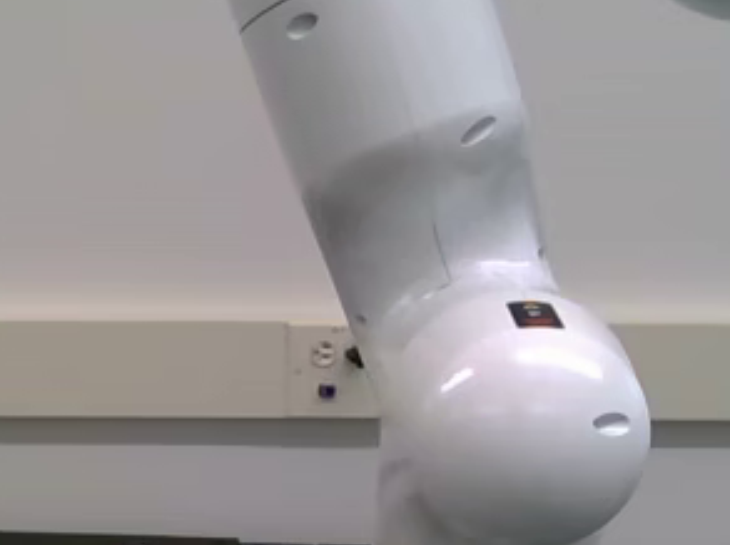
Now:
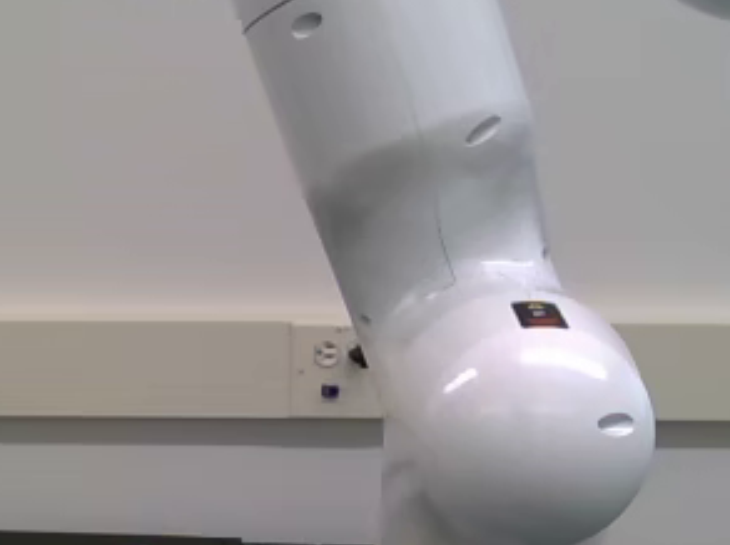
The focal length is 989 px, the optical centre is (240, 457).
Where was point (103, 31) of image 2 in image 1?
out of view
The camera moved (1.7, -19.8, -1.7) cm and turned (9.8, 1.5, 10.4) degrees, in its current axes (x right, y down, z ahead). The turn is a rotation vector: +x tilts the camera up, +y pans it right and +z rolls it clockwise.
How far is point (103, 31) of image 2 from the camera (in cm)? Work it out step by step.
Match in image 1: out of view, so can't triangulate
Depth: about 78.9 cm
